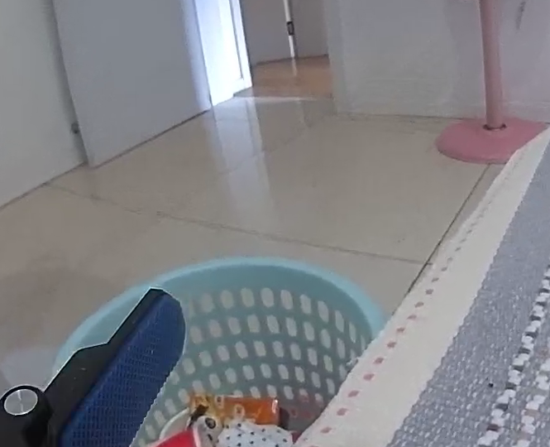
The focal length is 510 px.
The spot at pixel (376, 266) and the spot at pixel (504, 271): which is further from the camera? Answer in a sentence. The spot at pixel (376, 266) is more distant.
What is the direct line distance between the spot at pixel (504, 271) and the spot at pixel (203, 358)? A rough figure will do. Answer in a sentence. My estimate is 330 mm.
The spot at pixel (98, 280) to the spot at pixel (376, 266), how far? A rough figure will do. Tell me briefly. Close to 655 mm.
